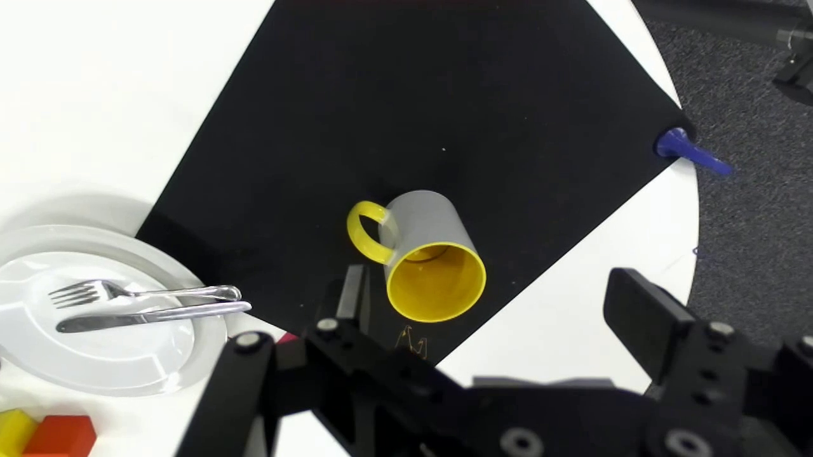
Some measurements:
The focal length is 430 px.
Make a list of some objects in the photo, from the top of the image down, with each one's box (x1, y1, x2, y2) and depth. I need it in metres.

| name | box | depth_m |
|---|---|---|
| black mat | [138, 0, 690, 362] | 0.389 |
| blue plastic object | [655, 128, 733, 175] | 0.405 |
| gray and yellow mug | [347, 190, 486, 322] | 0.422 |
| white plate | [0, 225, 227, 396] | 0.483 |
| silver fork | [49, 280, 241, 308] | 0.426 |
| silver knife | [56, 301, 252, 333] | 0.446 |

